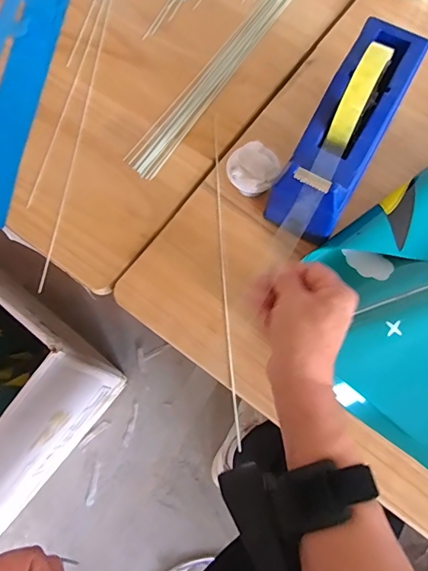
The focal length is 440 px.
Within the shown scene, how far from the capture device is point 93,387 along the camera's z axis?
0.76 m

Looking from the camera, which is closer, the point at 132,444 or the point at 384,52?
the point at 384,52

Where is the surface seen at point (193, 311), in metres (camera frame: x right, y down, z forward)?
(-0.020, 0.025, 0.445)

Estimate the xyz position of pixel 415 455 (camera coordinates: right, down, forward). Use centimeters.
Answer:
(18.0, 15.2, 39.8)

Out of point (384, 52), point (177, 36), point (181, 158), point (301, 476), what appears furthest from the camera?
point (177, 36)

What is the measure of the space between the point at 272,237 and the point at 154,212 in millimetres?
128

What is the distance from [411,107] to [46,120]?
0.43 m

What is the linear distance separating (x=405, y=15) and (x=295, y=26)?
0.14 m

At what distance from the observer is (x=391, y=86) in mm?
394

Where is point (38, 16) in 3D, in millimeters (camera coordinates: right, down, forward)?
(-223, -342, 556)

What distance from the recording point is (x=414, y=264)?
426mm

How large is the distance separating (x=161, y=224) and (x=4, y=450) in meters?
0.35

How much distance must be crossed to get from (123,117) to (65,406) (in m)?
0.44

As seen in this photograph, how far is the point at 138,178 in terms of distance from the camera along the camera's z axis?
1.601 ft

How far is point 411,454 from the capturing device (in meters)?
0.40

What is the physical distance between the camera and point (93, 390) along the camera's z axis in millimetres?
774

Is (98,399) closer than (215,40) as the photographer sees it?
No

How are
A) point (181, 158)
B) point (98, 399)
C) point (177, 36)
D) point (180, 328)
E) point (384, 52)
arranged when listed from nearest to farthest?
point (384, 52) → point (180, 328) → point (181, 158) → point (177, 36) → point (98, 399)

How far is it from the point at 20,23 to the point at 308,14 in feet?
1.19

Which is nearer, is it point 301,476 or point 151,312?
point 301,476

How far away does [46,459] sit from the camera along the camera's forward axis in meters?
0.78

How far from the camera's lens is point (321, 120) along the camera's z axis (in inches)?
15.83

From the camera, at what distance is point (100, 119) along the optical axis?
0.51m
